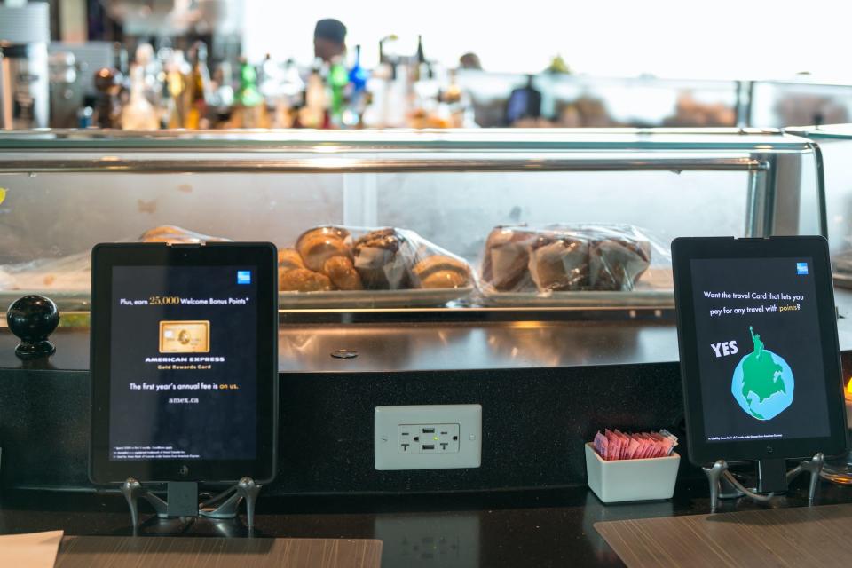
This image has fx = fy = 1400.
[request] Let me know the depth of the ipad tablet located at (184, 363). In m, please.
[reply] Maybe 1.435 metres.
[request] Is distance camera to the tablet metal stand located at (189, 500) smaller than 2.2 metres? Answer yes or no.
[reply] Yes
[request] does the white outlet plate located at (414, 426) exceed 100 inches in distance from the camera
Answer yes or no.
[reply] No
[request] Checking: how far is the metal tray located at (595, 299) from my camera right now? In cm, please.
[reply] 168.6 centimetres or so.
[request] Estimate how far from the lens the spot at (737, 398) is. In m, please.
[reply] Depth: 1.489 metres.
